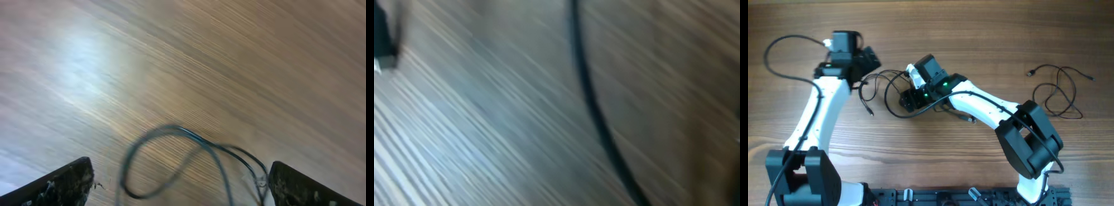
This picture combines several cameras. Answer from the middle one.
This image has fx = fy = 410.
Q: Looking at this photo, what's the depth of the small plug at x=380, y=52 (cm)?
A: 20.5 cm
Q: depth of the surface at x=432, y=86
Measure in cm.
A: 19.5 cm
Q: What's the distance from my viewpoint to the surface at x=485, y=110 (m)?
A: 0.181 m
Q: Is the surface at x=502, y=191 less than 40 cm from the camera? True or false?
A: True
